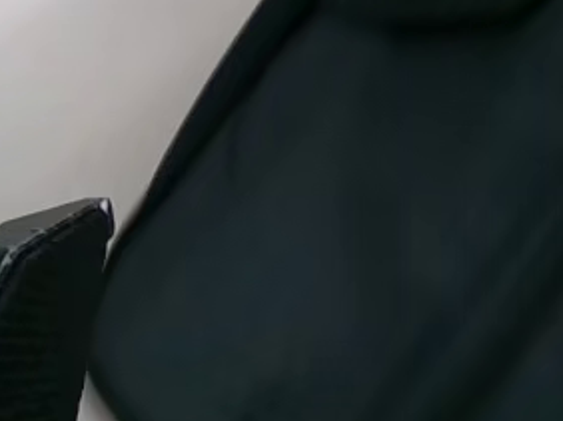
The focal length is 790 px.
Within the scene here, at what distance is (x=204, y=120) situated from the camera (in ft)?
0.700

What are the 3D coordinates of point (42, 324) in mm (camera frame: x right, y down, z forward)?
(-24, 11, 79)

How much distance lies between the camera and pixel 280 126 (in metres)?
0.210

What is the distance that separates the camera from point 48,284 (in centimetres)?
8.2

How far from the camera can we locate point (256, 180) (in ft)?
0.672

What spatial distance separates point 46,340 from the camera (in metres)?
0.081

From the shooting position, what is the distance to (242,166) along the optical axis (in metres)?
0.208

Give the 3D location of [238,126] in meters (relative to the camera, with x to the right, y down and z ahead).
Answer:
(-0.012, -0.023, 0.214)

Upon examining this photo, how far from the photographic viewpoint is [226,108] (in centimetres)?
21.5

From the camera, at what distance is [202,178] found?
0.211 metres

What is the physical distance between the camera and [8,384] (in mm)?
71

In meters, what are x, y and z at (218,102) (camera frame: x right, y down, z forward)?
(-0.017, -0.030, 0.214)
